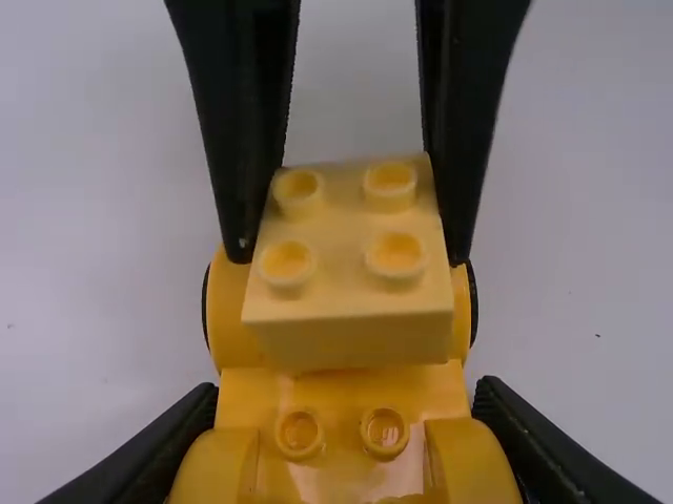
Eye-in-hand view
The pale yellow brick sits 0.04 m from the gripper's fingertips.
